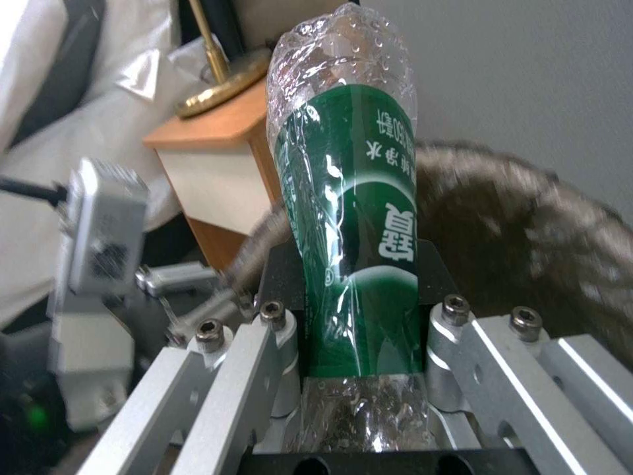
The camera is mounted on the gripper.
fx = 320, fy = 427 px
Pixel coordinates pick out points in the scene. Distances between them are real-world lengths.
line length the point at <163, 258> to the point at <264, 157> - 42.7 centimetres.
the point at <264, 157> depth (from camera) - 45.4 centimetres.
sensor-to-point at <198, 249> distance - 80.8 centimetres.
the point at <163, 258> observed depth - 74.8 centimetres.
